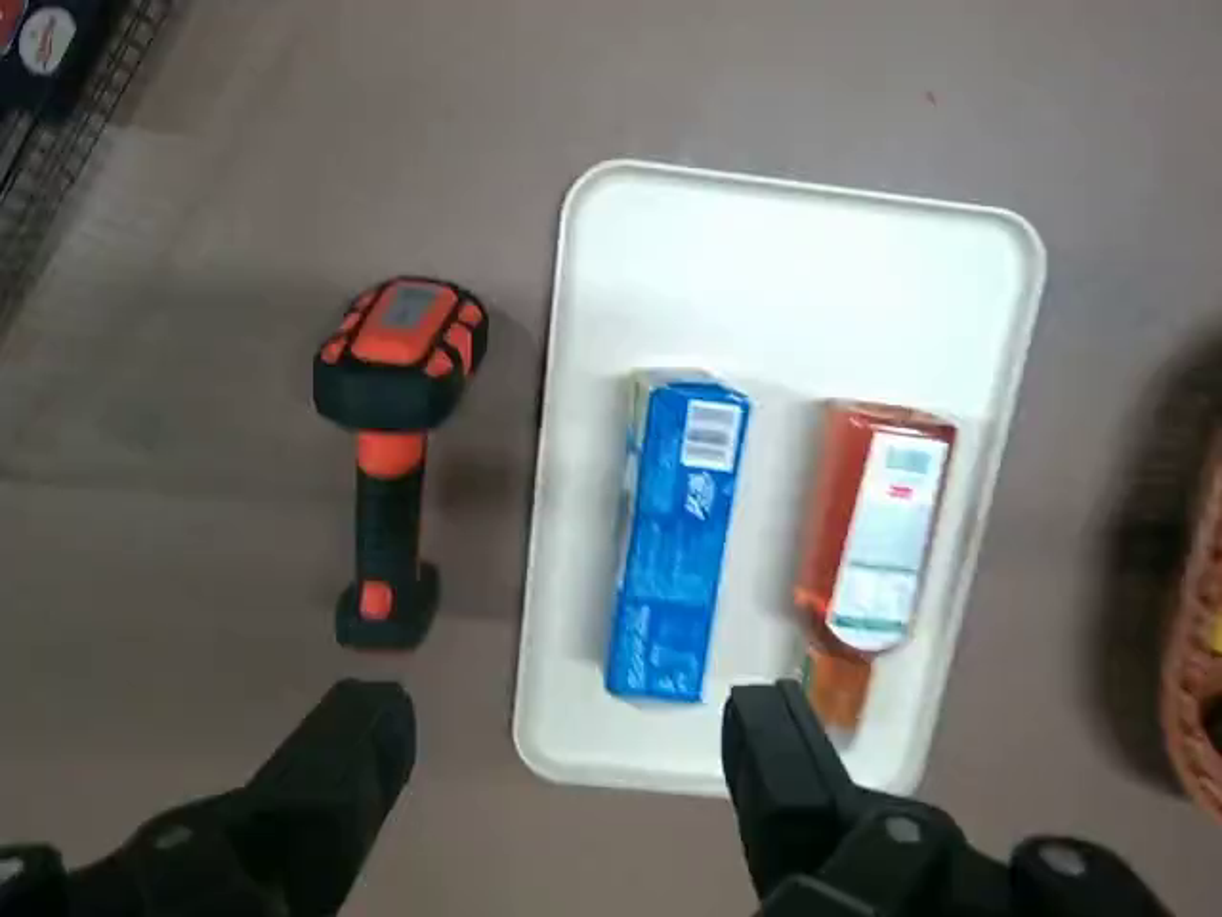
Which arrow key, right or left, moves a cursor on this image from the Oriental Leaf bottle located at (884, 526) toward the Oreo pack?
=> left
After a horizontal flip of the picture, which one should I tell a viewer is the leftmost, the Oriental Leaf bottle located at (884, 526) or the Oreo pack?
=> the Oriental Leaf bottle
